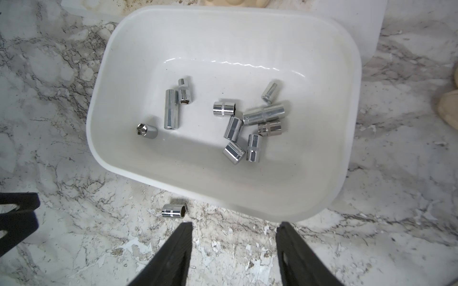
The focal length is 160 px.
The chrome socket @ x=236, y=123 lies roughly 0.118 m from the fingertips.
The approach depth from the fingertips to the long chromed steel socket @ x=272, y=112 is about 0.116 m.
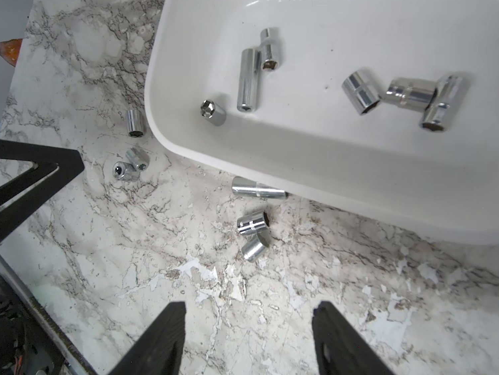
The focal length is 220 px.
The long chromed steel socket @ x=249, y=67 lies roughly 0.179 m from the fingertips.
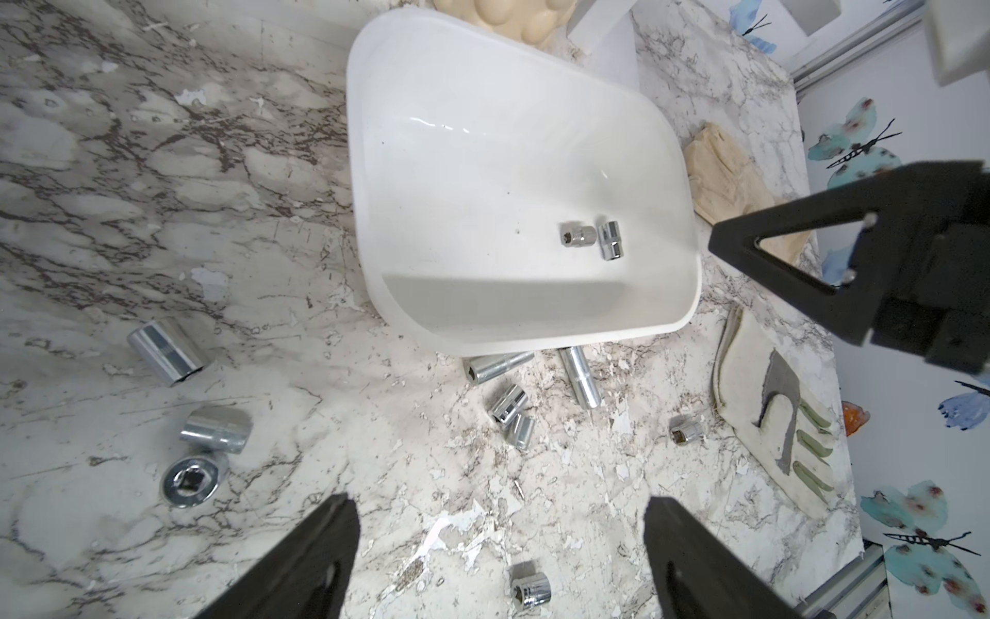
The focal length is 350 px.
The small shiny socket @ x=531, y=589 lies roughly 0.171 m from the fingertips.
